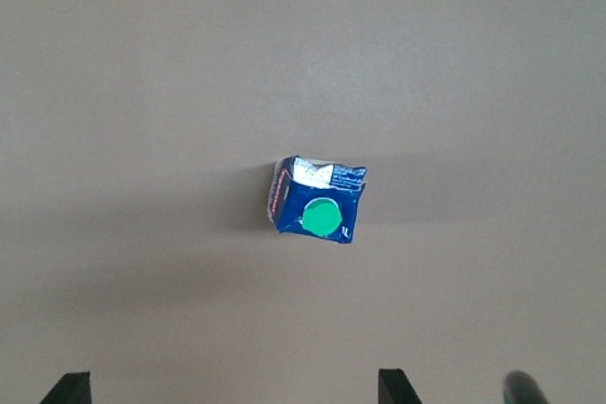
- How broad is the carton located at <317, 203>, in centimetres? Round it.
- The real-world width of the carton located at <317, 203> is close to 6 cm.
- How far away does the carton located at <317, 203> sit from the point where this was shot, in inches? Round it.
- The distance between the lens and the carton located at <317, 203> is 16 in.
